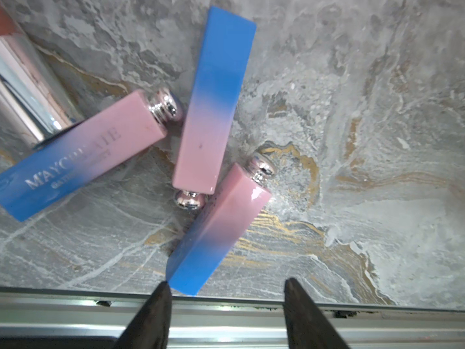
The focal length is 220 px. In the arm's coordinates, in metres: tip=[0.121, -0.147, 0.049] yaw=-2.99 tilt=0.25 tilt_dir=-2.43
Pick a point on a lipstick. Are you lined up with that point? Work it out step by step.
Lipstick: pixel (206, 98)
Where the gripper would land: (221, 261)
Offset right in the picture ≈ -0.005 m
Offset up in the picture ≈ 0.074 m
Picture right, in the arm's axes = (cos(yaw), sin(yaw)) = (cos(-2.99), sin(-2.99)) = (-0.989, -0.151)
Picture up, in the arm's axes = (-sin(yaw), cos(yaw)) = (0.151, -0.989)
Move = offset right × picture right + offset up × picture up = -0.005 × (-0.989, -0.151) + 0.074 × (0.151, -0.989) = (0.016, -0.072) m
New position = tip + move = (0.121, -0.147) + (0.016, -0.072) = (0.137, -0.219) m
Length of the move = √(0.016² + (-0.072)²) = 0.074 m
Lined up (within 0.02 m)? 0.074 ≥ 0.02, so no
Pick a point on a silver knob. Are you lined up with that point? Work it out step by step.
Silver knob: pixel (189, 200)
Where the gripper would land: (221, 261)
Offset right in the picture ≈ -0.013 m
Offset up in the picture ≈ 0.031 m
Picture right, in the arm's axes = (cos(yaw), sin(yaw)) = (cos(-2.99), sin(-2.99)) = (-0.989, -0.151)
Picture up, in the arm's axes = (-sin(yaw), cos(yaw)) = (0.151, -0.989)
Move = offset right × picture right + offset up × picture up = -0.013 × (-0.989, -0.151) + 0.031 × (0.151, -0.989) = (0.018, -0.029) m
New position = tip + move = (0.121, -0.147) + (0.018, -0.029) = (0.139, -0.176) m
Length of the move = √(0.018² + (-0.029)²) = 0.034 m
Lined up (within 0.02 m)? 0.034 ≥ 0.02, so no
